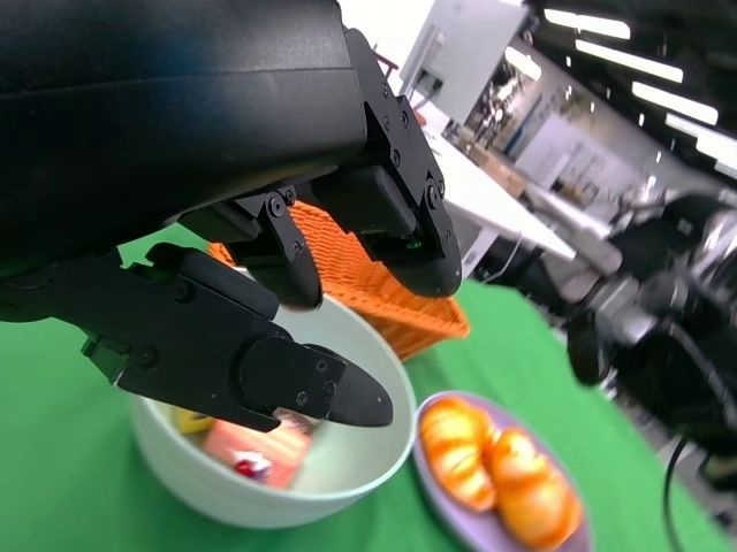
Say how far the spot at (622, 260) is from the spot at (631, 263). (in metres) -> 0.08
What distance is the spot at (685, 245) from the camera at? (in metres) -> 1.91
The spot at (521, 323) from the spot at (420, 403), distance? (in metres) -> 0.40
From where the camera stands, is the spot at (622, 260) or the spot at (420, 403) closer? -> spot at (420, 403)
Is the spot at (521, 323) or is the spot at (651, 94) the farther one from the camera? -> spot at (651, 94)
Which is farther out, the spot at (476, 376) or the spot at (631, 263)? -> spot at (631, 263)
